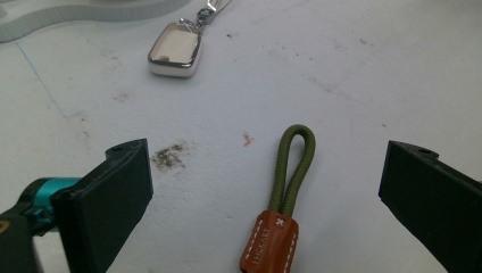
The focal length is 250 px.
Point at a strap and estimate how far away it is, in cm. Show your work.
Location: (282, 206)
Endpoints: (276, 166), (305, 173)
Apparent size = √((305 - 276)² + (173 - 166)²) = 30 px
Physical size ≈ 1.8 cm
Depth = focal length × physical size / apparent size = 250 × 1.8 / 30 = 15.0 cm
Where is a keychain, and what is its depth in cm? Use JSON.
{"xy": [173, 57], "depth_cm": 20.9}
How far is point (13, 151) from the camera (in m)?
0.162
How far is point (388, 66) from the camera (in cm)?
24.2
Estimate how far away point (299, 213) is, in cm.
14.7
